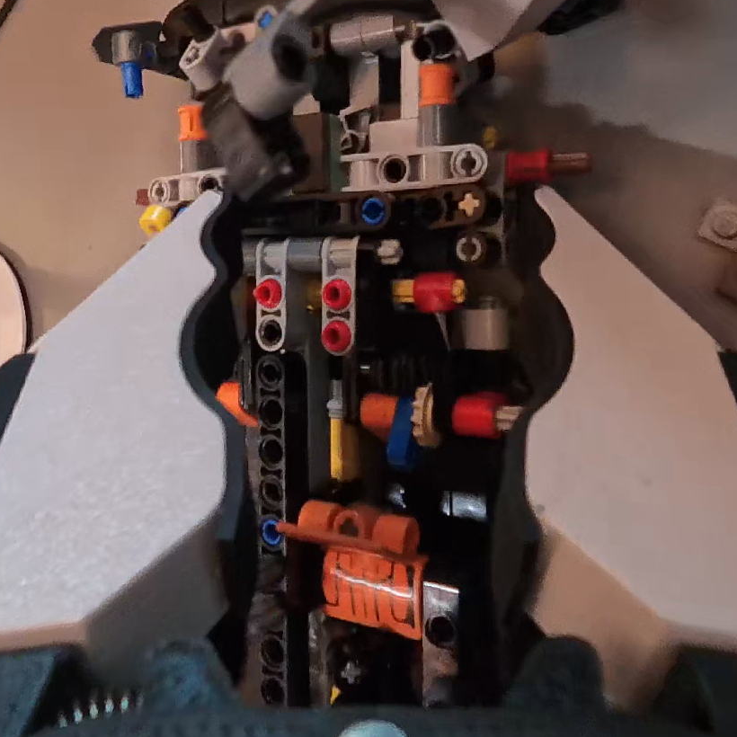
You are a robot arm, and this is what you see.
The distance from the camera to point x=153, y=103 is 20cm.
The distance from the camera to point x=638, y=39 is 14cm.
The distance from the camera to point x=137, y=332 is 10cm.
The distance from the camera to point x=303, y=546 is 15cm.
